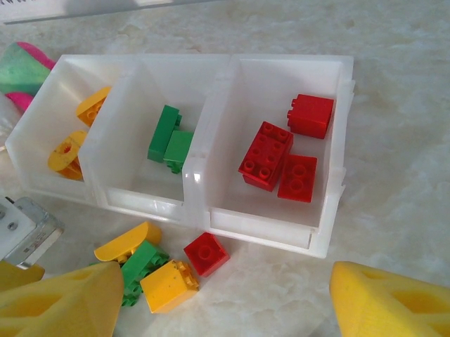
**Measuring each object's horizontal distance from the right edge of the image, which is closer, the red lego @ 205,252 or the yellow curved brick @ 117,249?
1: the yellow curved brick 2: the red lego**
2

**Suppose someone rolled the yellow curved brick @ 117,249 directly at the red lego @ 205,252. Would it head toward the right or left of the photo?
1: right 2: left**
1

